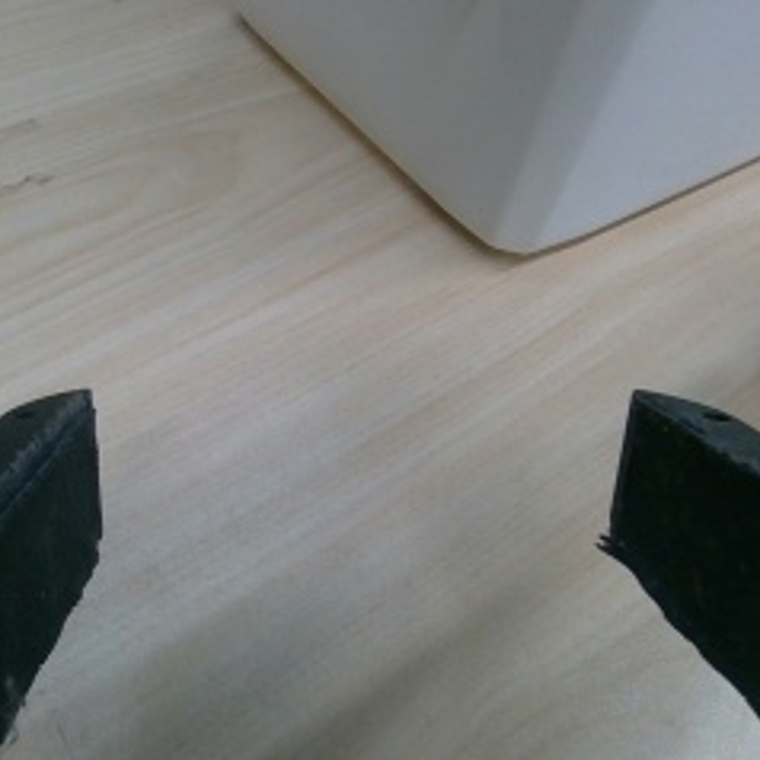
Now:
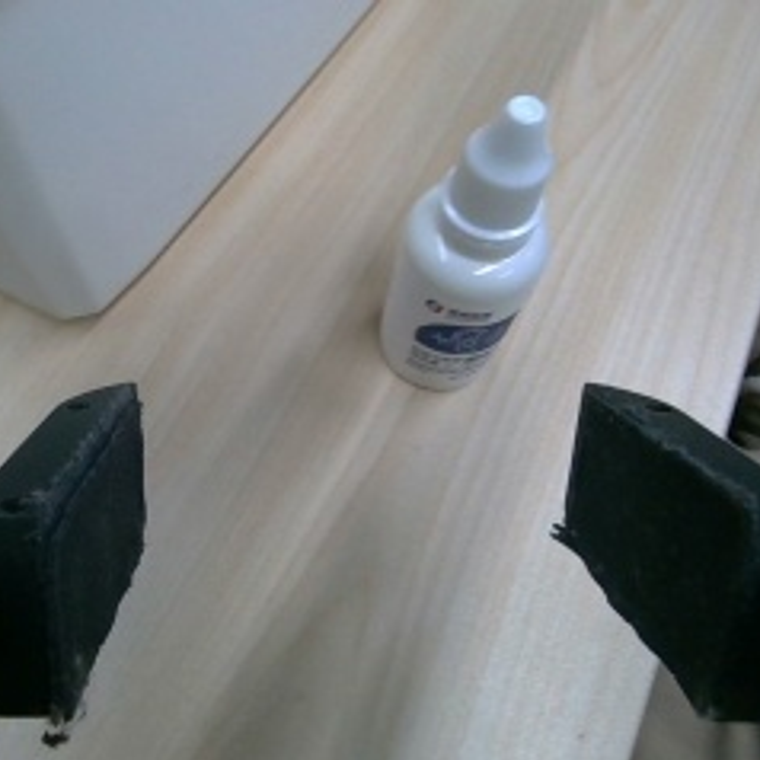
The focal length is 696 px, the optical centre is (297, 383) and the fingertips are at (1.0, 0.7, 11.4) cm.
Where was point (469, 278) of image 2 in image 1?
out of view
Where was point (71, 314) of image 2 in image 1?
[504, 245]
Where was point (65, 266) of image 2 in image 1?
[548, 192]
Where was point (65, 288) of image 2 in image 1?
[527, 214]
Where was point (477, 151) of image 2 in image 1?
out of view
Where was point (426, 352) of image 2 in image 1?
out of view
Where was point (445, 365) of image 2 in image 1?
out of view
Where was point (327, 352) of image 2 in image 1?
[755, 386]
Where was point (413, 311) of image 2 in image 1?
out of view
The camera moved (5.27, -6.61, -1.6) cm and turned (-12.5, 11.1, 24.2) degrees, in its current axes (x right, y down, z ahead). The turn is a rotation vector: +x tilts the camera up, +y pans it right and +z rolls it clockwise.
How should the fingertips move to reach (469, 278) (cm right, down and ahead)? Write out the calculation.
In image 1: out of view, so can't triangulate
Estimated depth ≈ 14.0 cm
Right of the camera = (x - centre x) × depth / focal length = (469 - 297) × 14.0 / 696 = 3.5 cm
Down from the camera = (y - centre y) × depth / focal length = (278 - 383) × 14.0 / 696 = -2.1 cm
Offset = (right, down, depth) - fingertips = (3.5, -2.1, 14.0) - (1.0, 0.7, 11.4) = (2.5, -2.8, 2.6) cm
If I closed now, would that point be between the fingertips? no
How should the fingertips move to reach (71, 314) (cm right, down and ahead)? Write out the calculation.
In image 1: (504, 245)
Lens distortion: small
Corrected for the turn = (504, 245) rotated by (12.5, -11.1, -24.2) degrees = (267, 38)
Parallax in y = 38 - 314 = -276 px
Pixels from centre = 38 - 383 = -345 px
Depth = (focal length × move down - pixels from centre × move ahead) / parallax = (696 × (-6.61) - (-345) × (-1.6)) / (-276) = (-4600.56 - 552) / (-276) = -5152.56 / (-276) = 18.7 cm
Right of the camera = (x - centre x) × depth / focal length = (71 - 297) × 18.7 / 696 = -6.1 cm
Down from the camera = (y - centre y) × depth / focal length = (314 - 383) × 18.7 / 696 = -1.9 cm
Offset = (right, down, depth) - fingertips = (-6.1, -1.9, 18.7) - (1.0, 0.7, 11.4) = (-7.1, -2.6, 7.3) cm
If I closed now, would that point be between the fingertips? no
